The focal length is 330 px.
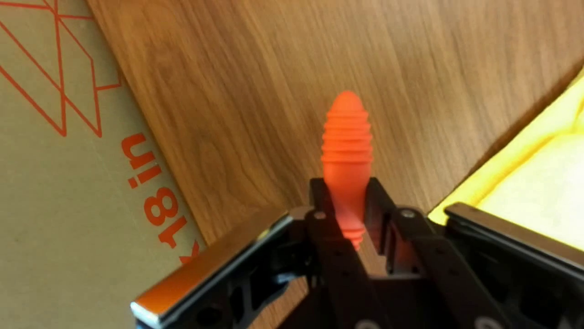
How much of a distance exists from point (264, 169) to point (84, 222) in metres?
0.111

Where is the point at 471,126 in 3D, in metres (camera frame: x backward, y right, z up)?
(-0.211, 0.113, 0.025)

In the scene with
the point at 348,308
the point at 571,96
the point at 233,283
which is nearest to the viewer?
the point at 348,308

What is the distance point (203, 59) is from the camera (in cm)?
21.8

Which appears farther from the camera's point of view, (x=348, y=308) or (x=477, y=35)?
(x=477, y=35)

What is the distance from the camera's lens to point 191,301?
85 mm

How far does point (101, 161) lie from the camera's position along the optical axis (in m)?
0.210

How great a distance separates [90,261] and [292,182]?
0.420 ft

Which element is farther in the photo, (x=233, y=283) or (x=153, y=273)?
(x=153, y=273)

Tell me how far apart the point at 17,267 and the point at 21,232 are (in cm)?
1.6

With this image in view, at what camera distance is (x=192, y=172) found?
237mm

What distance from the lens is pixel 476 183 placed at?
0.215m

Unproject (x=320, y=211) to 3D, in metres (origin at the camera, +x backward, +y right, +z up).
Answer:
(-0.130, 0.011, -0.018)

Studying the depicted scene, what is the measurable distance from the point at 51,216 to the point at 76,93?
7.8 centimetres

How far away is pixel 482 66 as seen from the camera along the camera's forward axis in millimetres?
203

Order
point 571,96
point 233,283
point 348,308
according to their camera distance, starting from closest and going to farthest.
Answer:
point 348,308 < point 233,283 < point 571,96

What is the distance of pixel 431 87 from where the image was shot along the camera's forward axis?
0.209 meters

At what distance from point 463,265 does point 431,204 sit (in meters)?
0.146

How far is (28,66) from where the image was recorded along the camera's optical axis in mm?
186

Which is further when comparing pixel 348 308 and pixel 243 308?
pixel 243 308

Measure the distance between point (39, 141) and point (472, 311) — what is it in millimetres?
210

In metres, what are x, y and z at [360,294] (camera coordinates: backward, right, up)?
(-0.078, 0.016, -0.030)

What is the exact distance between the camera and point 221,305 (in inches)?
3.62
